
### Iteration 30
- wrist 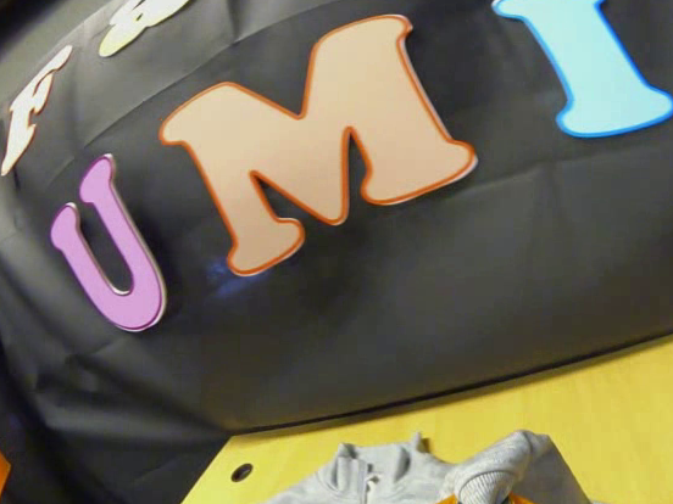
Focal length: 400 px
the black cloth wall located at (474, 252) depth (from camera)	0.485 metres
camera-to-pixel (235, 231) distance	0.571 metres
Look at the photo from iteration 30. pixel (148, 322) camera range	0.656 metres

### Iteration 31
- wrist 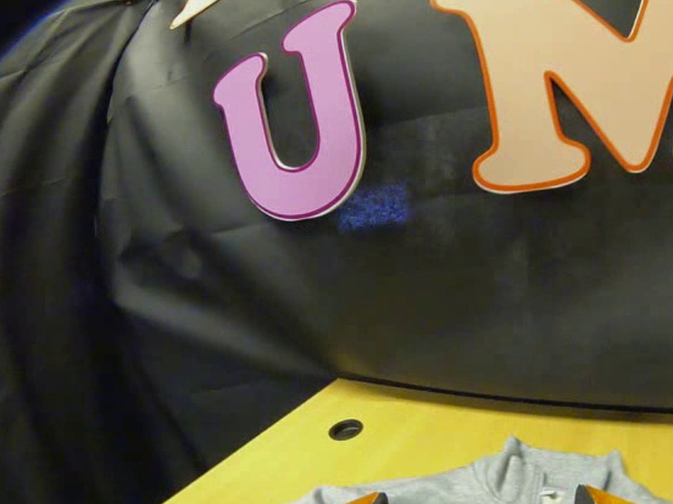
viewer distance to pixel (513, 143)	0.376 metres

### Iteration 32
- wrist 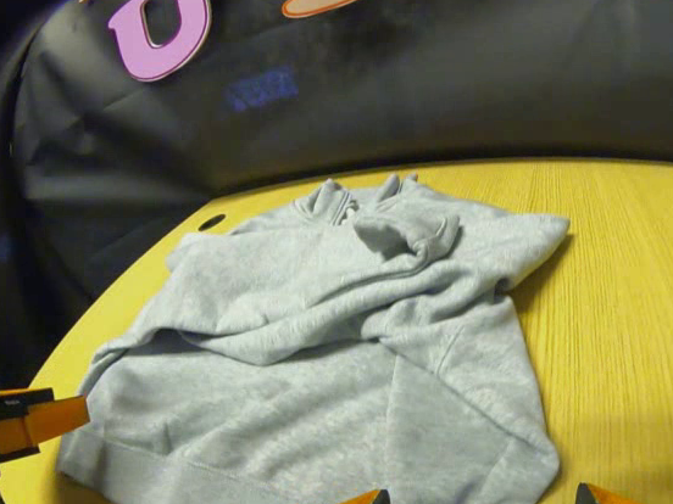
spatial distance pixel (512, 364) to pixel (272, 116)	0.593 metres
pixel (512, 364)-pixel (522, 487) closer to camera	Pixel (522, 487)
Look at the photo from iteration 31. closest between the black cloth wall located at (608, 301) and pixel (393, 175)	The black cloth wall located at (608, 301)
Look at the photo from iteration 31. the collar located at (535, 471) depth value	0.297 metres
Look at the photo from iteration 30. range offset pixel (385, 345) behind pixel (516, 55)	0.130 metres
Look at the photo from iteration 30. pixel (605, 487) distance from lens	0.247 metres
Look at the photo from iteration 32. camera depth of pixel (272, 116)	0.632 metres
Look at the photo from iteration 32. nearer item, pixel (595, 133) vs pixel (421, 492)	Pixel (421, 492)
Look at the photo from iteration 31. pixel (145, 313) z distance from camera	0.716 metres
